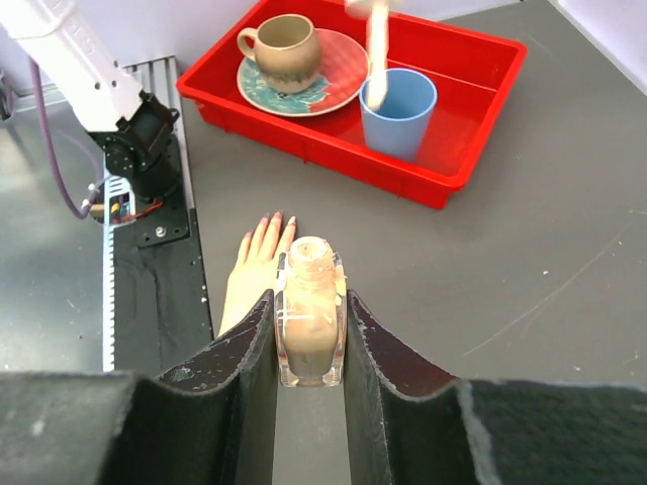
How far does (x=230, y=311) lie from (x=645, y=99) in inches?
27.15

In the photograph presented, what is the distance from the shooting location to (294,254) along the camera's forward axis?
0.111 metres

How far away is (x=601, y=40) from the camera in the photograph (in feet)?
2.239

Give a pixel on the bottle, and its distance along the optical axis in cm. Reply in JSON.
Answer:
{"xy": [308, 323], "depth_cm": 10.8}

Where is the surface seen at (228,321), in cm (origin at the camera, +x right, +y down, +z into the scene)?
(-10.4, 8.3, 43.5)

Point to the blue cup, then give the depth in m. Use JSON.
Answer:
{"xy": [398, 111], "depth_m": 0.508}

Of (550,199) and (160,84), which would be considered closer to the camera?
(550,199)

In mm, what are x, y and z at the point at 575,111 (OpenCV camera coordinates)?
(388, -207, 602)

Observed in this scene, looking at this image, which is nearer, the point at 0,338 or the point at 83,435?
the point at 83,435

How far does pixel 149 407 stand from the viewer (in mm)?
36

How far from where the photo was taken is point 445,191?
479 mm

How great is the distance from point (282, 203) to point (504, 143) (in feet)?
1.106

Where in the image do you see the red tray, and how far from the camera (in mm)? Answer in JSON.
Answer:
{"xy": [334, 161], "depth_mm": 543}

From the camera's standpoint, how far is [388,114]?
51.2cm

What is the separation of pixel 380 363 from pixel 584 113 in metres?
0.682

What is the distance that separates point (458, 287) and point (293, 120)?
1.159 feet

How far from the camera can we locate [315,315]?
0.108 metres

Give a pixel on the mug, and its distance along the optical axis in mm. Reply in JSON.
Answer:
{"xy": [282, 44], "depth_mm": 611}

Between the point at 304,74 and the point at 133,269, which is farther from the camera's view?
the point at 304,74

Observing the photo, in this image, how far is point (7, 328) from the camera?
1.586 ft

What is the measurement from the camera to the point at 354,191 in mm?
553
